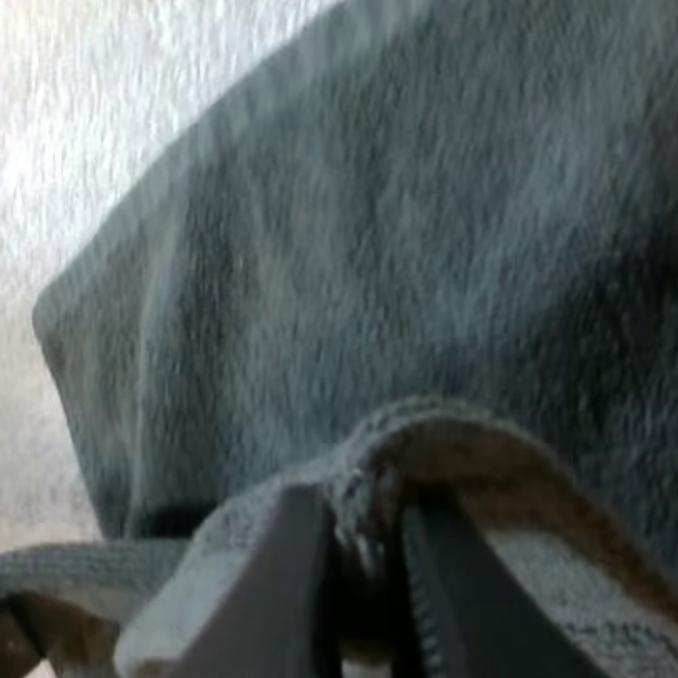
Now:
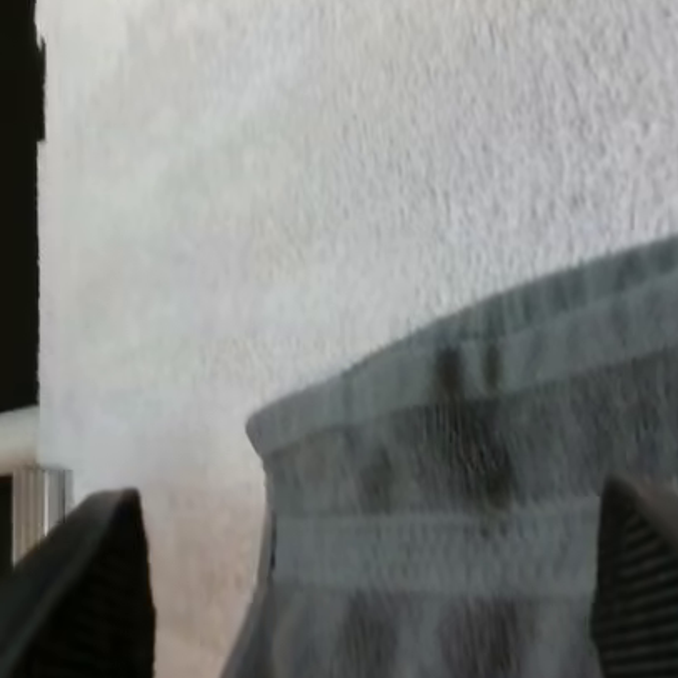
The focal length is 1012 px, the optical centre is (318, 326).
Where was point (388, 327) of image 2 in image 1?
[128, 170]
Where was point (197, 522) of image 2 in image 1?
[0, 438]
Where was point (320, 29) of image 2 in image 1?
out of view
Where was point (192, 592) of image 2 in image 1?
[13, 512]
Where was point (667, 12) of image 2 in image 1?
out of view
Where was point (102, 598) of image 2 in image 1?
on the gripper
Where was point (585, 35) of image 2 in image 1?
out of view
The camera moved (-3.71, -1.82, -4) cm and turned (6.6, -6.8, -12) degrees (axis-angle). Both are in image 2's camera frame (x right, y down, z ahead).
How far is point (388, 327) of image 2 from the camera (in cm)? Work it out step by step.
Same point in image 1: (128, 170)
Lens distortion: small
With the camera's turn undone = (128, 170) rotated by (-6.6, 6.8, 12) degrees = (275, 266)
Shift in x = 275 - 388 = -113 px
Pixels from centre = 275 - 318 = -43 px
Depth = (focal length × move right - pixels from centre × move ahead) / shift = (1012 × (-3.71) - (-43) × (-4)) / (-113) = (-3754.52 - 172) / (-113) = -3926.52 / (-113) = 34.7 cm
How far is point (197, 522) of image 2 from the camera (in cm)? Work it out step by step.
Same point in image 1: (0, 438)
Lens distortion: small
With the camera's turn undone = (0, 438) rotated by (-6.6, 6.8, 12) degrees = (95, 496)
Shift in x = 95 - 197 = -102 px
Pixels from centre = 95 - 318 = -223 px
Depth = (focal length × move right - pixels from centre × move ahead) / shift = (1012 × (-3.71) - (-223) × (-4)) / (-102) = (-3754.52 - 892) / (-102) = -4646.52 / (-102) = 45.6 cm
